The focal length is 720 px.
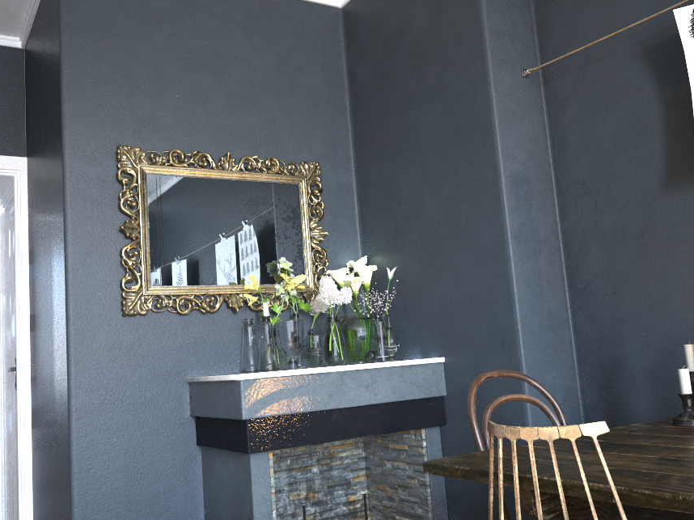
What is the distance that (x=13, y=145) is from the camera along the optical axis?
13.4ft

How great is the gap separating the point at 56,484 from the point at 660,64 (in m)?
3.06

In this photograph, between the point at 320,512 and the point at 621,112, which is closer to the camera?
the point at 621,112

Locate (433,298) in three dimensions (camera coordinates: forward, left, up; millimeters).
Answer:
(3307, -401, -179)

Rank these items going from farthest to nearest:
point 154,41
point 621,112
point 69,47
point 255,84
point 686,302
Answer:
point 255,84
point 154,41
point 69,47
point 621,112
point 686,302

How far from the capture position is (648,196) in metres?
2.69

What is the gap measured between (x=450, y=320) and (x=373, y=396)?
0.50 m

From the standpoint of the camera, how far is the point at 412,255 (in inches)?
136

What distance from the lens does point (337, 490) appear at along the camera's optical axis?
11.5 ft

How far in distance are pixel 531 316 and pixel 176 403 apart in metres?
1.59

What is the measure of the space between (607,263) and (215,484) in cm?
187

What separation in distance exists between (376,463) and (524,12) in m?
2.21

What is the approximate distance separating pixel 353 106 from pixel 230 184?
2.89 ft

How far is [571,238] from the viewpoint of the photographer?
3001 millimetres

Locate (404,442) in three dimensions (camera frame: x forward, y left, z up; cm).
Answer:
(331, -26, -84)

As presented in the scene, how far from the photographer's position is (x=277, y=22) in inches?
150

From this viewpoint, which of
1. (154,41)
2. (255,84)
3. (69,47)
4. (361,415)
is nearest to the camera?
(361,415)

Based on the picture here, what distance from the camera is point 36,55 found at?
3786 millimetres

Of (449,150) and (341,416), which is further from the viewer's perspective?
(449,150)

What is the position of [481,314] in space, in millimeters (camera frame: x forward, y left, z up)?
(3030, -568, -232)

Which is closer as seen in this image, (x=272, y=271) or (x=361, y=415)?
(x=361, y=415)

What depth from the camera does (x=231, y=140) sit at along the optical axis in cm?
355

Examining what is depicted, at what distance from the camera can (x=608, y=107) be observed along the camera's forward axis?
2845mm
